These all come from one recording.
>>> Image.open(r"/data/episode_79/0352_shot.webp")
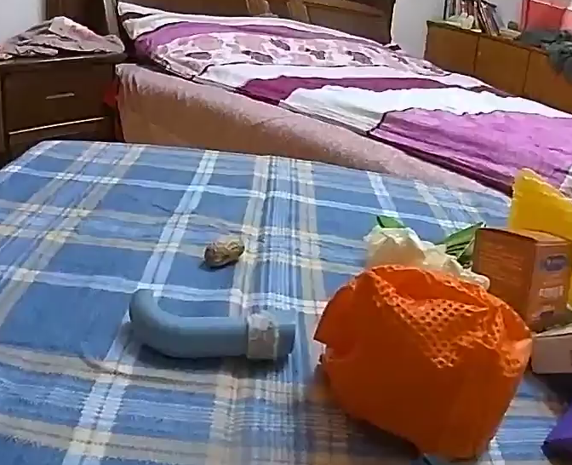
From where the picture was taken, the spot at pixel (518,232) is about 26cm away.
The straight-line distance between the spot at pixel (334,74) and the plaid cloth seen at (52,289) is 163cm.
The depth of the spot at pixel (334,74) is 175cm.
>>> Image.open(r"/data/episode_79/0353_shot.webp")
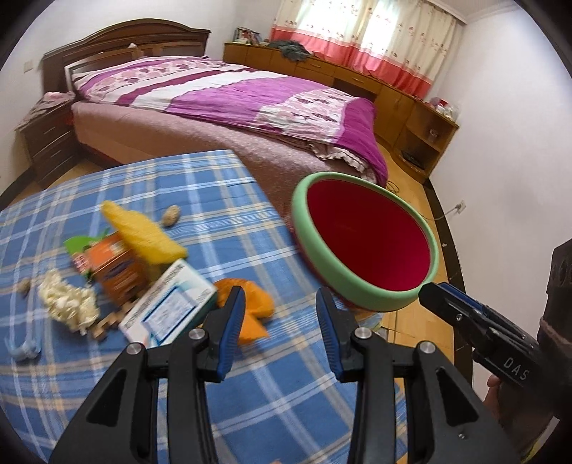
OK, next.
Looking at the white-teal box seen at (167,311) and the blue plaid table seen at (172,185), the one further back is the blue plaid table.
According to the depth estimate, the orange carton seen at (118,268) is 15cm from the camera.
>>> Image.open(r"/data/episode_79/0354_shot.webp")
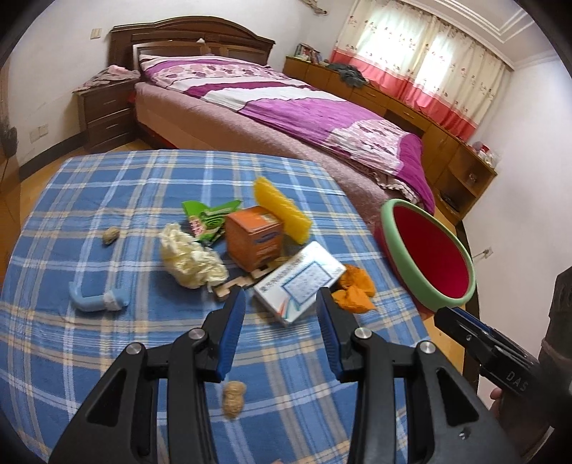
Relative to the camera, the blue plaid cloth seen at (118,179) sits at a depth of 27cm.
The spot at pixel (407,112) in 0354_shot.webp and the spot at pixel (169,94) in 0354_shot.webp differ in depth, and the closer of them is the spot at pixel (169,94) in 0354_shot.webp.
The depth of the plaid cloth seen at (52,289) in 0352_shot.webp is 24cm.
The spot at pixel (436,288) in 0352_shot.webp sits 17cm from the camera.
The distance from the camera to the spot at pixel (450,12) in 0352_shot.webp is 348cm.
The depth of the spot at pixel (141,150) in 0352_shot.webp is 47cm.
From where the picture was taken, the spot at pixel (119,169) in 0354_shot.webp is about 28cm away.
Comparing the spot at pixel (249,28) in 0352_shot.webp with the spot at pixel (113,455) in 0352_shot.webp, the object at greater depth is the spot at pixel (249,28) in 0352_shot.webp.
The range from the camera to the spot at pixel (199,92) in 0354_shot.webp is 96cm.
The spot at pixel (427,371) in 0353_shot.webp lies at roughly 5cm from the camera.
